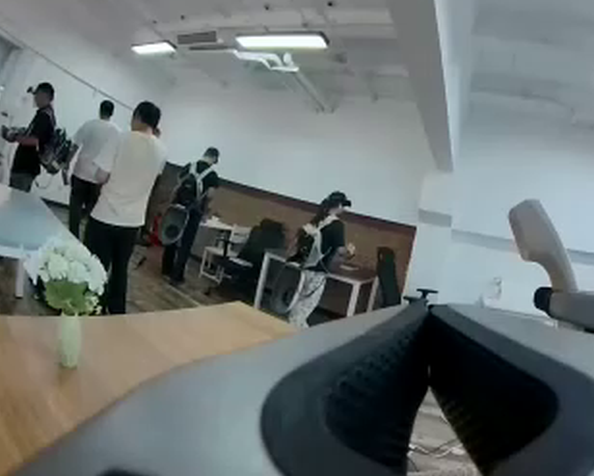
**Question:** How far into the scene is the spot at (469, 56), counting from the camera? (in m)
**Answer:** 2.16m

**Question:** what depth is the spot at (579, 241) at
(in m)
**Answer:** 2.35m

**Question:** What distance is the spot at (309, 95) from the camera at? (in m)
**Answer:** 3.92m

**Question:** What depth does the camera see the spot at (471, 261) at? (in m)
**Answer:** 3.07m

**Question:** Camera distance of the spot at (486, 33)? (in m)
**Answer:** 1.91m

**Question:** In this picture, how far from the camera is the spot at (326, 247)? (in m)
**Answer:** 2.84m

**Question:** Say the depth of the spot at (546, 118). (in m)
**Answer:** 2.46m

